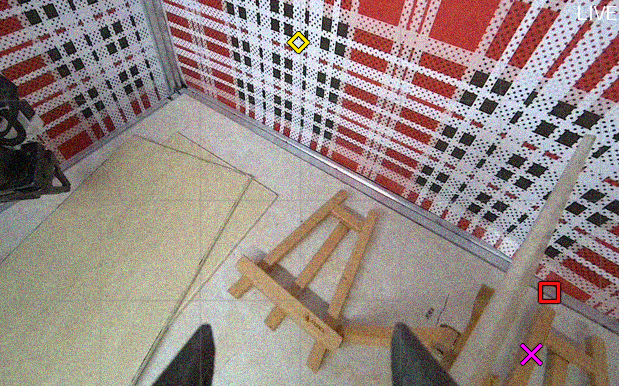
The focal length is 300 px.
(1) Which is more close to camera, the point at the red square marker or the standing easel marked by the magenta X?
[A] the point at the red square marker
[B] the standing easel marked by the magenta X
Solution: B
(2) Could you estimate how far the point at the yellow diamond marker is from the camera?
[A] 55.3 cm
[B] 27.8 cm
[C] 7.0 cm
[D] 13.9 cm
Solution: A
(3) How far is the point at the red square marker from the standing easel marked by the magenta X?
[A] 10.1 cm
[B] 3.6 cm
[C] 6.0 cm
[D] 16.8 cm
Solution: D
